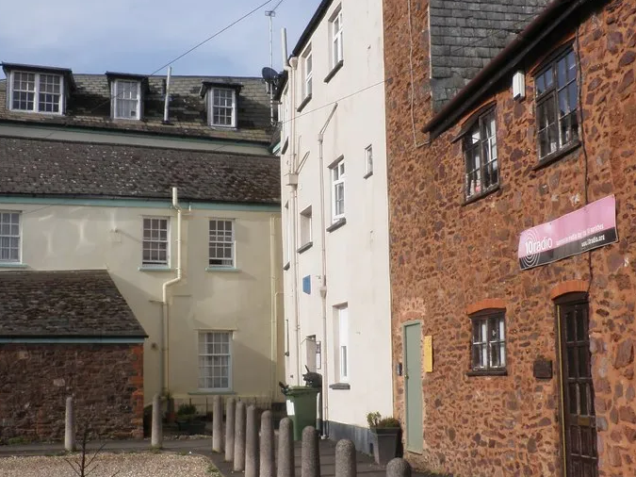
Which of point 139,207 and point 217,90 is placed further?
point 217,90

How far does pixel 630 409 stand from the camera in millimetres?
8224

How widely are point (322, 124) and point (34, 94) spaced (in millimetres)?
18207

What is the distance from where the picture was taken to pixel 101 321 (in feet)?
71.1

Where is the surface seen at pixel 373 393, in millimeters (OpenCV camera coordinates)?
(966, 2696, 16295)

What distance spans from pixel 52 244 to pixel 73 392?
5422mm

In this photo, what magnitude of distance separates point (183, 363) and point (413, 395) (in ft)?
39.7

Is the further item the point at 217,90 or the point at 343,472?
the point at 217,90

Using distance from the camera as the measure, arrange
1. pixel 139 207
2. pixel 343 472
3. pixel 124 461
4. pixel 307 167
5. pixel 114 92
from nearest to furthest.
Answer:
pixel 343 472, pixel 124 461, pixel 307 167, pixel 139 207, pixel 114 92

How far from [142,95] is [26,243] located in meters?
13.2

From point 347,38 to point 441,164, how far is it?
6.04 meters

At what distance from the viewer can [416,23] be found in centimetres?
1460

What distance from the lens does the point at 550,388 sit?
9.99 m

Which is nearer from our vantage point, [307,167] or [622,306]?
[622,306]

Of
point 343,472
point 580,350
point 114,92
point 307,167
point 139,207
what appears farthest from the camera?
point 114,92

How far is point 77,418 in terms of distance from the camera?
20.7 m

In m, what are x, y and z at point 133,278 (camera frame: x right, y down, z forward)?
(-5.01, 1.08, 25.28)

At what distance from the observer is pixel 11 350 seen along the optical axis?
67.6ft

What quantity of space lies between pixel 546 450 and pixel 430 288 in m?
3.96

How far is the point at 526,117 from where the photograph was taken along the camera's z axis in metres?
10.8

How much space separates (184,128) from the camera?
3612 centimetres

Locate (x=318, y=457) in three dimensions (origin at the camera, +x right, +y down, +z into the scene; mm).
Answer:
(0, 2112, 9000)

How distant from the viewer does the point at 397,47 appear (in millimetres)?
15393
